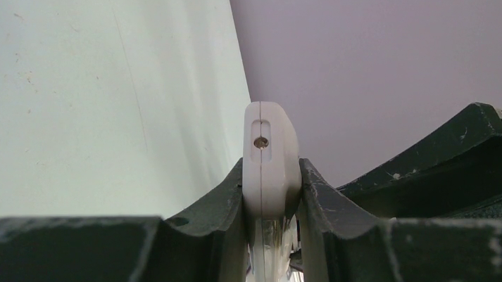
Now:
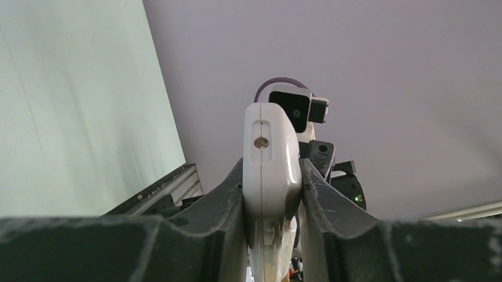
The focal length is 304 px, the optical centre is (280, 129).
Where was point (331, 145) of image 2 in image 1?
moved
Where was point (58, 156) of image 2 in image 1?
[158, 150]
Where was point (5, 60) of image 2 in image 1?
[122, 62]
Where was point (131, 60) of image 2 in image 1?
[219, 61]
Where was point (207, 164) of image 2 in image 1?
hidden
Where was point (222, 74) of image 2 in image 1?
[302, 74]
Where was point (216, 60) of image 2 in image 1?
[297, 60]
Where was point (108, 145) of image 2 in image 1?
[198, 142]
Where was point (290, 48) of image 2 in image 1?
[375, 47]
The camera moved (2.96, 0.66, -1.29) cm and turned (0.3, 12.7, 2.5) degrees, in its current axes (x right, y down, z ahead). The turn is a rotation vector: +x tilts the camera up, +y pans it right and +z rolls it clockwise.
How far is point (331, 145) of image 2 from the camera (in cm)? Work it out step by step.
In image 1: it moved, so can't triangulate
Depth ≈ 27.5 cm
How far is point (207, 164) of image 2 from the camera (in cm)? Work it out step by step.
In image 1: hidden, so can't triangulate
Depth ≈ 82.4 cm
